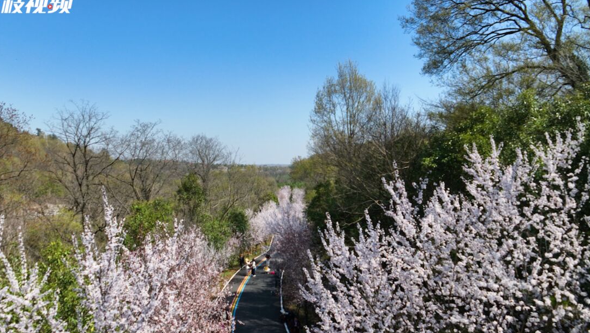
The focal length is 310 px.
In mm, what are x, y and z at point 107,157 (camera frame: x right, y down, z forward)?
(-13722, -641, 22129)

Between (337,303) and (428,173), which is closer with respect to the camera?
(337,303)

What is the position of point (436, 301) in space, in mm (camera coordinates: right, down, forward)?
(2388, 2287, 5514)

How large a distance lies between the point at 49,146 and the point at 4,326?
3079 cm

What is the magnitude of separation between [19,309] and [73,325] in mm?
3212

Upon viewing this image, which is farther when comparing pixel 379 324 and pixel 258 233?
pixel 258 233

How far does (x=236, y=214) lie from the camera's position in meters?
31.9

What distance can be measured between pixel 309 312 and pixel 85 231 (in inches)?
571

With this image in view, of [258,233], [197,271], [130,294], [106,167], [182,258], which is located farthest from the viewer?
[258,233]

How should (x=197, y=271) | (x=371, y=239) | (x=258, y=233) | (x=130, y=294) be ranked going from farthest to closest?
(x=258, y=233)
(x=197, y=271)
(x=371, y=239)
(x=130, y=294)

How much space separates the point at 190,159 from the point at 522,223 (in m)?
32.7

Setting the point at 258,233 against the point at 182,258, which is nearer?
the point at 182,258

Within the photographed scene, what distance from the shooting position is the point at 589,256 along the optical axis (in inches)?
204

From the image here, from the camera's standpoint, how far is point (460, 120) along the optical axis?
12.2m

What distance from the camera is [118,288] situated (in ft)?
14.6

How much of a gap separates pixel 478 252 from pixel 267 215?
1244 inches

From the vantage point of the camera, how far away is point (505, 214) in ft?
16.2

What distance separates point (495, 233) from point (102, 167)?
83.4 ft

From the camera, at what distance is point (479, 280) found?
496 cm

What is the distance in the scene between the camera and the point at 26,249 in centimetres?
1213

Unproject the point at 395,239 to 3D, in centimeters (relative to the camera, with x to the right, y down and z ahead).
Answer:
(190, 139, 615)

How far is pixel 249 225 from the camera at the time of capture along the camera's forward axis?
114 ft

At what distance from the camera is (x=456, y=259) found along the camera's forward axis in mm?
6817
